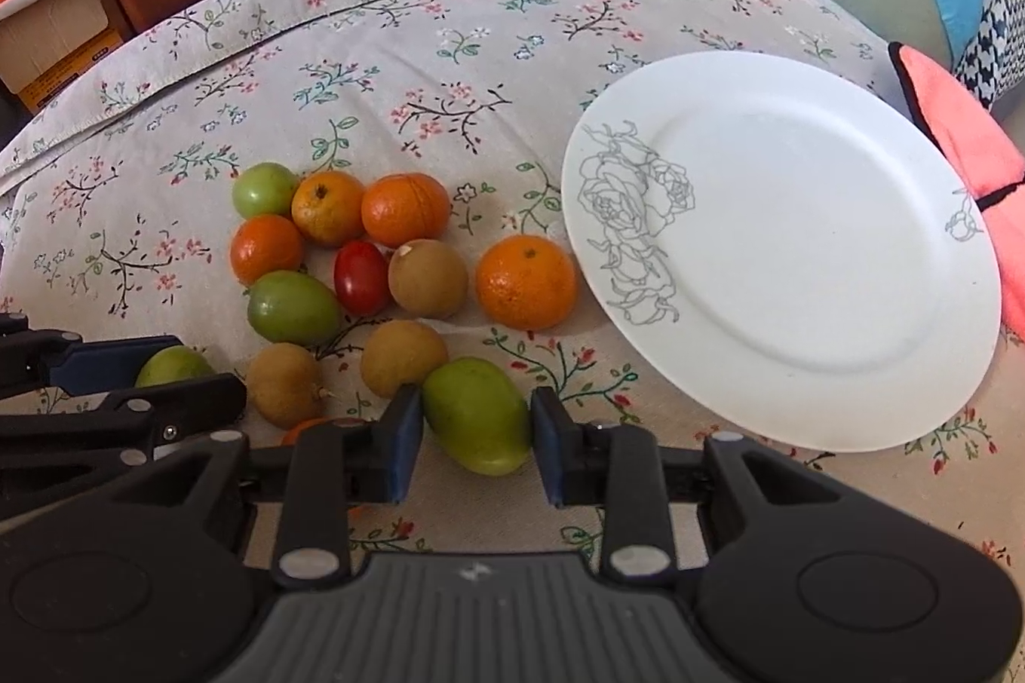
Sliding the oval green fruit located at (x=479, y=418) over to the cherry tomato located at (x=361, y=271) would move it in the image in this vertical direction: up.
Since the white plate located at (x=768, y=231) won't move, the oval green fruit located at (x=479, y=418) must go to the right in the image to meet it.
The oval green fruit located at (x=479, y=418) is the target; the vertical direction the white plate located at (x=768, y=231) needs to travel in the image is down.
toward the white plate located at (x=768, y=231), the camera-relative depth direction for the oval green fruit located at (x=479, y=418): farther
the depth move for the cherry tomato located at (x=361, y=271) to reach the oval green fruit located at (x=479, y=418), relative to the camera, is closer
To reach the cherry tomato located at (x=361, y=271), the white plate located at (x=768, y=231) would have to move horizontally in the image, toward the left.
